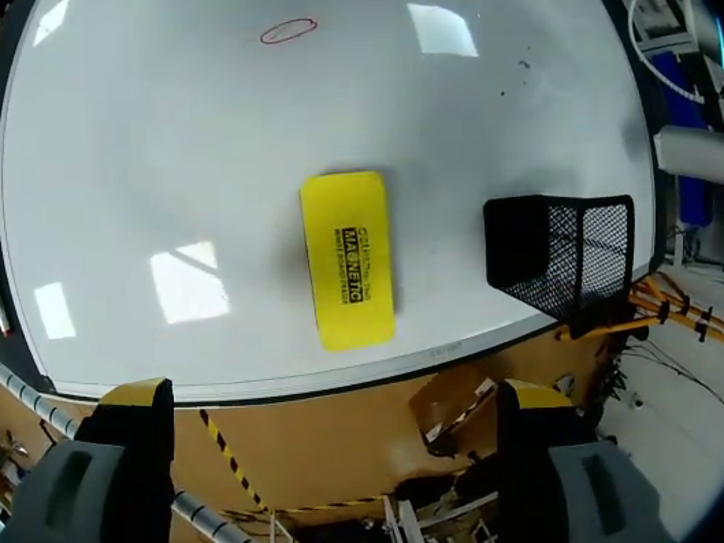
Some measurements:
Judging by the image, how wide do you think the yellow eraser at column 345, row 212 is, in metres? about 0.048 metres
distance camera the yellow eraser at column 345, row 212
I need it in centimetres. about 16.1 centimetres
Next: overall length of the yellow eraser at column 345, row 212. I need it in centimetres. about 10.7 centimetres
